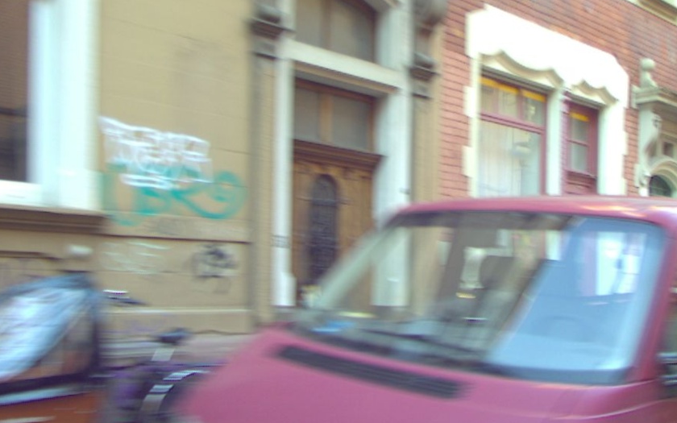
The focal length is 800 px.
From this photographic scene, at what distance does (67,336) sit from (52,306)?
23 cm

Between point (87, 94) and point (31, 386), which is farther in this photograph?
point (87, 94)

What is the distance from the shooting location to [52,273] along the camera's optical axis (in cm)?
501

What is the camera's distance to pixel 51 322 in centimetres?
502

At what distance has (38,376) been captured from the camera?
486 centimetres

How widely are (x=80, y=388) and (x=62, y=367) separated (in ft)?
1.81

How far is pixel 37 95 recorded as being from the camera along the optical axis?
5440mm

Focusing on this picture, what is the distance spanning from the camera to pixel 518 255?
4.51m

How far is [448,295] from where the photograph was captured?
4493 millimetres

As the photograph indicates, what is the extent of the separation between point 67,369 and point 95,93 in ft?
6.52

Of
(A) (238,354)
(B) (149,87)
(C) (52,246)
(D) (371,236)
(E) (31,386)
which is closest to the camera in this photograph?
(A) (238,354)

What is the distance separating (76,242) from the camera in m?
5.31

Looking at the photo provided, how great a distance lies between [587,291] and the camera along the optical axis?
4054 mm

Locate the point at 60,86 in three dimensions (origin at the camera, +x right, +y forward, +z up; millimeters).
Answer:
(-1903, 5407, 813)

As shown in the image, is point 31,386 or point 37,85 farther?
point 37,85

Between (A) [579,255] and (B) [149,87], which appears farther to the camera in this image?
(B) [149,87]

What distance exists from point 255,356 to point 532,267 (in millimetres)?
1728

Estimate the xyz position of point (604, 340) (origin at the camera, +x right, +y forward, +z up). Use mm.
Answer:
(932, 2889, -446)

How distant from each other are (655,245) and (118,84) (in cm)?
391

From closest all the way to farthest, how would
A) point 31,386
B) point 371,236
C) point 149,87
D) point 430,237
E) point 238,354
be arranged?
point 238,354
point 430,237
point 371,236
point 31,386
point 149,87

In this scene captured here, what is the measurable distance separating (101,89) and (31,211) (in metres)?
1.01

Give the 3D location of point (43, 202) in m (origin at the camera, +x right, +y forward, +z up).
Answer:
(-1.95, 5.16, 0.06)

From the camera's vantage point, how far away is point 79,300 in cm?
472
